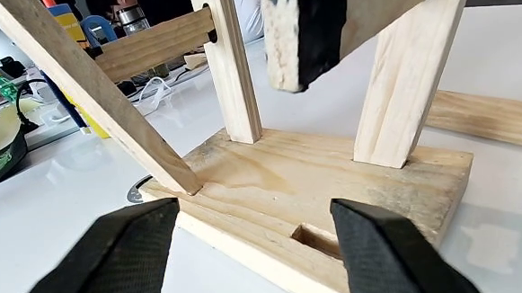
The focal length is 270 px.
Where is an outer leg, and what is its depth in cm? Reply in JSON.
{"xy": [413, 47], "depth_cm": 13.9}
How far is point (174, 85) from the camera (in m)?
0.691
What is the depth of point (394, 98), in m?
0.158
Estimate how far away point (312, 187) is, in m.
0.188
